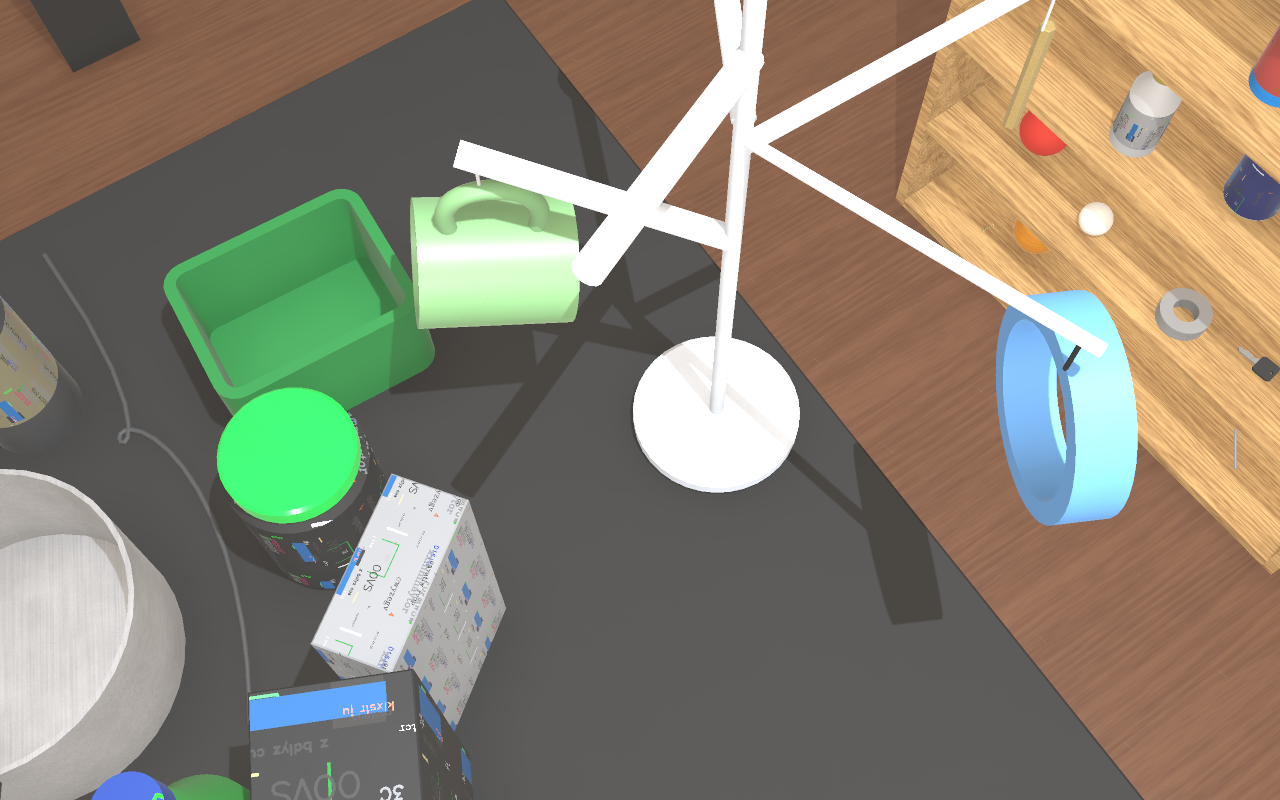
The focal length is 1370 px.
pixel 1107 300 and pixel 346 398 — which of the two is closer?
pixel 346 398

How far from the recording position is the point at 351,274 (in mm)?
907

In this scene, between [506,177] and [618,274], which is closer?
[506,177]

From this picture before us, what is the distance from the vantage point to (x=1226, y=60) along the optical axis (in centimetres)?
142.4

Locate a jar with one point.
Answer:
[301, 481]

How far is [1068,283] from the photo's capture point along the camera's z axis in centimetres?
195.6

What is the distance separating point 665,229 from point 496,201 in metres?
0.103

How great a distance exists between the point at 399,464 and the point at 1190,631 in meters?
1.270

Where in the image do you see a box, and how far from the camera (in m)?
[416, 596], 0.629 m

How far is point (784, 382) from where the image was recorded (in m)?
0.858

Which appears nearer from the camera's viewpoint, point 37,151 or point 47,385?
point 47,385

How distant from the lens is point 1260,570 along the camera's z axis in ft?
5.874

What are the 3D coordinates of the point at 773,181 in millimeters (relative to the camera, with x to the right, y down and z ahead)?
(200, -327, 2054)

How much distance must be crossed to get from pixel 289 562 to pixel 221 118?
1.506 meters

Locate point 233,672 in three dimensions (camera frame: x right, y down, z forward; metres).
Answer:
(-0.236, 0.158, 0.798)

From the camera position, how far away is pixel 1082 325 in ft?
1.749

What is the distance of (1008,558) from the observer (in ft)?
5.909

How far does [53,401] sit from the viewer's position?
0.833m

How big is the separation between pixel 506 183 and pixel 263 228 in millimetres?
252
